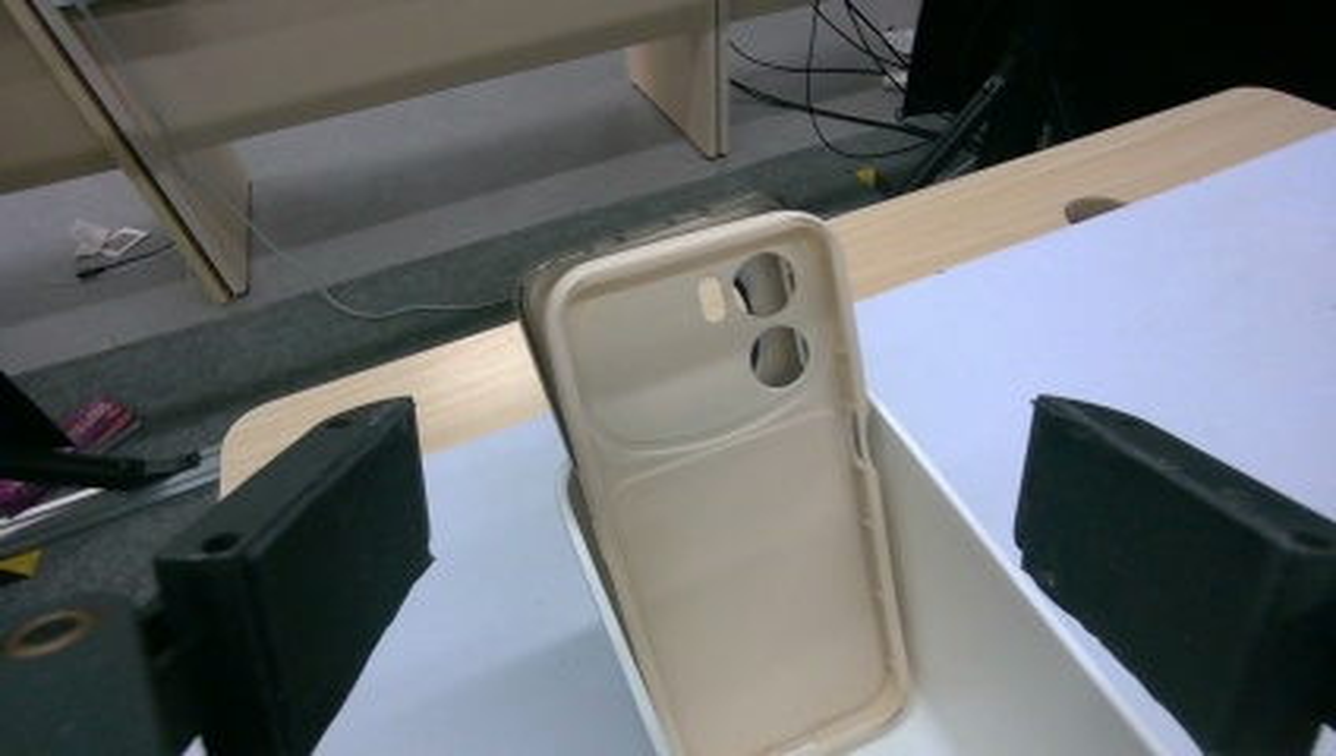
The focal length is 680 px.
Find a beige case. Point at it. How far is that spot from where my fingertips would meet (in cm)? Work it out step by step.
Where the fingertips would meet: pixel (729, 417), depth ~ 11.2 cm
Beige case: pixel (697, 338), depth ~ 18.4 cm
Ahead = object depth - fingertip depth = 18.4 - 11.2 = 7.2 cm
Right of the fingertips ~ -0.1 cm
Down from the fingertips ~ -1.7 cm
Total distance = sqrt(ahead**2 + right**2 + down**2) = sqrt(7.2**2 + (-0.1)**2 + (-1.7)**2) = 7.4 cm
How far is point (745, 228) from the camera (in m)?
0.177
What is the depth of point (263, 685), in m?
0.061
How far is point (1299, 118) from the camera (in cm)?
51.4
